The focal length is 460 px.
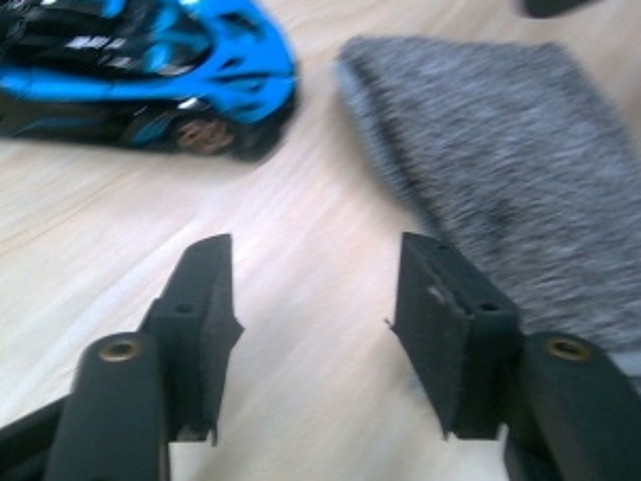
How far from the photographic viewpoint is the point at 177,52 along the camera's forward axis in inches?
5.95

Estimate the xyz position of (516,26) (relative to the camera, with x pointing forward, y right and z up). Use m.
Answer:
(0.240, 0.096, 0.106)

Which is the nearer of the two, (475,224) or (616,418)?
(616,418)

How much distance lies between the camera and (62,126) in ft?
0.478

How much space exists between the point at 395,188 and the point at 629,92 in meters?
0.140

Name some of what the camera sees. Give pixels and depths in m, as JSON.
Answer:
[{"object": "blue toy car", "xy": [77, 73], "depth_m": 0.138}]

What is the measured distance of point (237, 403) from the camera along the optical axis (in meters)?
0.132

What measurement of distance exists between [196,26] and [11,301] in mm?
109

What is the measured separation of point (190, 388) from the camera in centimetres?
7.0

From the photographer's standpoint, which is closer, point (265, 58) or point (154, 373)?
point (154, 373)

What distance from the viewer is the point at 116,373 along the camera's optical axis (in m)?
0.060

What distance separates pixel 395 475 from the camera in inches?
5.26

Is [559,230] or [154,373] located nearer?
[154,373]

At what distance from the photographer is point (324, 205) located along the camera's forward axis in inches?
6.61

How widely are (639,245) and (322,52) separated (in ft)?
0.460

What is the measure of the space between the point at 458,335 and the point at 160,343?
47mm

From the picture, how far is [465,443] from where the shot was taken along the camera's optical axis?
0.142m

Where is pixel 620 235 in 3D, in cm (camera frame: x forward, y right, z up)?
(16.4, 9.9, 0.2)
